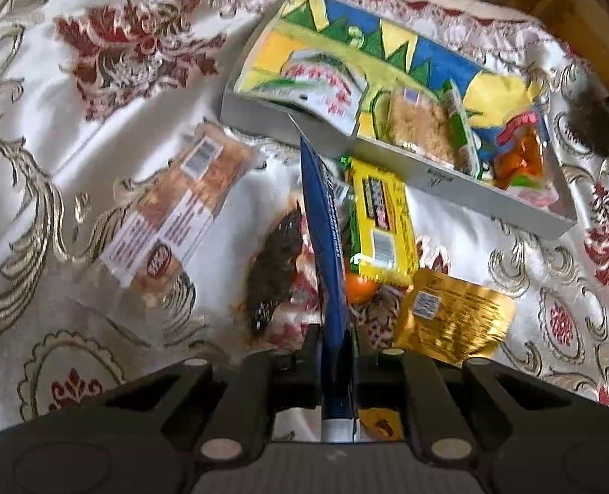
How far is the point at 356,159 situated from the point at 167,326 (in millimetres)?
192

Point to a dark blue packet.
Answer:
[326, 244]

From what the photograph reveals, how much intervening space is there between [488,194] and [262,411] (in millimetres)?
298

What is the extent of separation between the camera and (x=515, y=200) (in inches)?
12.17

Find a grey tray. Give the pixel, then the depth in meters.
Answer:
[440,178], 0.303 meters

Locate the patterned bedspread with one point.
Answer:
[43,138]

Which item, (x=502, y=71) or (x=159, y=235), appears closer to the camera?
(x=159, y=235)

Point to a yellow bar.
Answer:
[381, 225]

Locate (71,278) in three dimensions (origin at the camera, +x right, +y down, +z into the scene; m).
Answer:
(-0.117, 0.016, 0.171)

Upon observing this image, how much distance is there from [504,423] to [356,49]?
44.3 cm

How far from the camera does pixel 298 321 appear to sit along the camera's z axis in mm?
232

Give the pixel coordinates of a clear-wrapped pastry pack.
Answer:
(181,212)

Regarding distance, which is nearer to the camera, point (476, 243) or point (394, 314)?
point (394, 314)

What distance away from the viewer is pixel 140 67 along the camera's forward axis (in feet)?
0.920

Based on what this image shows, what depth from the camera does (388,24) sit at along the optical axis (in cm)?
42.8

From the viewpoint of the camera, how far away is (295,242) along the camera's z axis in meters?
0.241

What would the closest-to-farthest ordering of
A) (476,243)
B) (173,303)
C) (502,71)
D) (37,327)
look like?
(37,327) → (173,303) → (476,243) → (502,71)

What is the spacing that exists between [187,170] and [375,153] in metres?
0.151

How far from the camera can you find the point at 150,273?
0.178 meters

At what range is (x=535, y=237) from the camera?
35.4 centimetres

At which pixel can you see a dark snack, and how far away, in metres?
(276,275), 0.230 metres

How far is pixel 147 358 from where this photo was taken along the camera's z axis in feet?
0.592

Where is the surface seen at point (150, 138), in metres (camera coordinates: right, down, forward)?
(-0.105, -0.072, 0.242)
